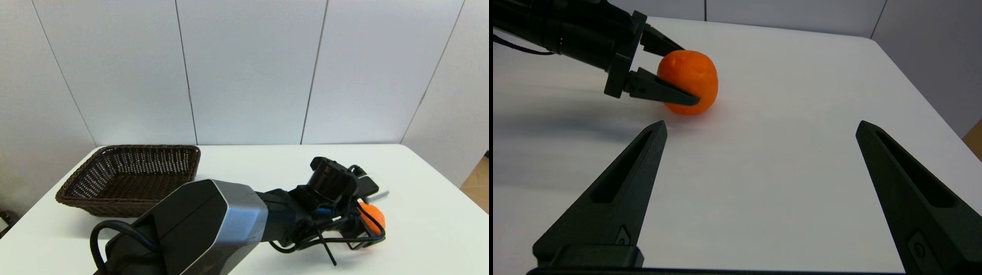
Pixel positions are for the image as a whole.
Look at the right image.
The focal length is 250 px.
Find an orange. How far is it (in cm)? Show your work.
Location: (701, 72)
Endpoints: (680, 49), (698, 114)
Apparent size = sqrt((698 - 680)**2 + (114 - 49)**2) = 67 px
True size ~ 8.4 cm
Distance = focal length * true size / apparent size = 250 * 8.4 / 67 = 31.3 cm
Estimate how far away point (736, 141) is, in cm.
32.6
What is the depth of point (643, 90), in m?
0.271
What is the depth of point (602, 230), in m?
0.072
